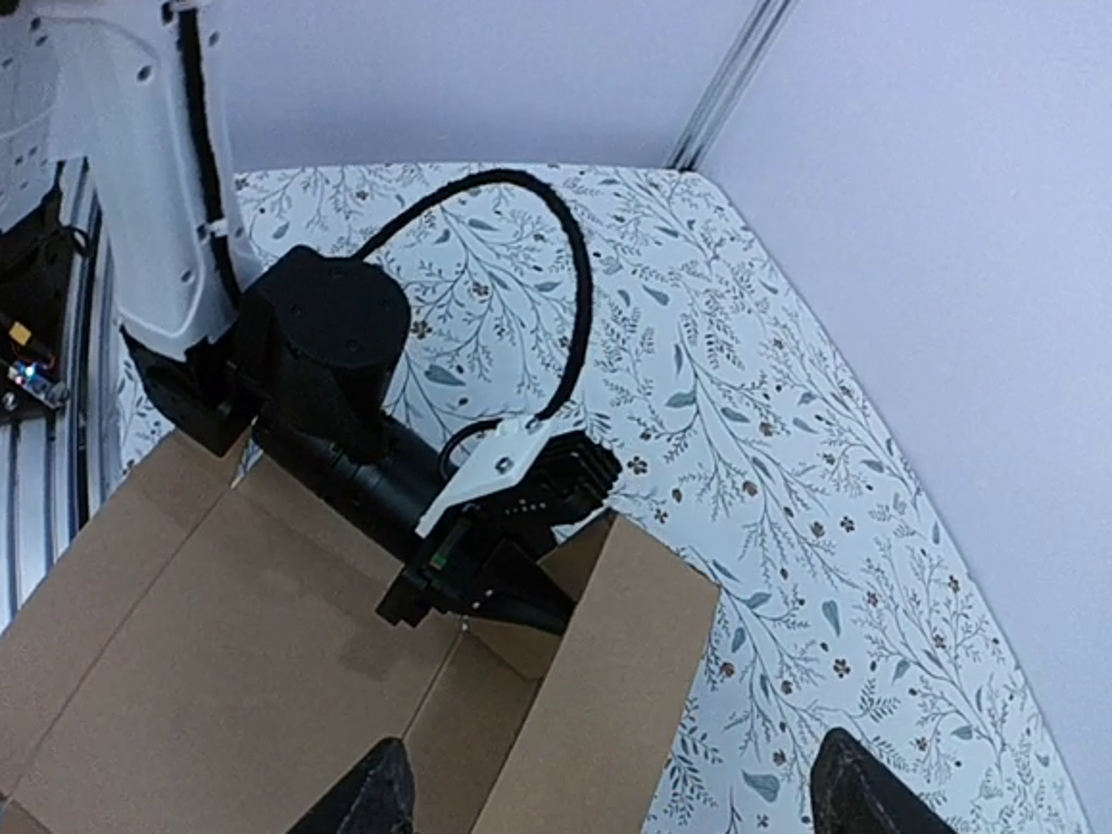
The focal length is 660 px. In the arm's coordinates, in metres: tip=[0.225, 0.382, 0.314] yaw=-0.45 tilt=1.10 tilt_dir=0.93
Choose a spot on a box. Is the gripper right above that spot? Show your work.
Box: pixel (202, 665)
Spot straight below the gripper: (485, 807)
Offset right in the image ≈ -0.143 m
Offset up in the image ≈ 0.068 m
Image right, in the arm's axes = (cos(yaw), sin(yaw)) = (cos(-0.45), sin(-0.45)) = (0.900, -0.435)
Image up, in the arm's axes = (-sin(yaw), cos(yaw)) = (0.435, 0.900)
Move = offset right × image right + offset up × image up = -0.143 × (0.900, -0.435) + 0.068 × (0.435, 0.900) = (-0.099, 0.123) m
Target = tip + move = (0.225, 0.382) + (-0.099, 0.123) = (0.126, 0.505) m
Length of the move = √((-0.099)² + 0.123²) = 0.158 m
Lined up (within 0.02 m)? 0.158 ≥ 0.02, so no
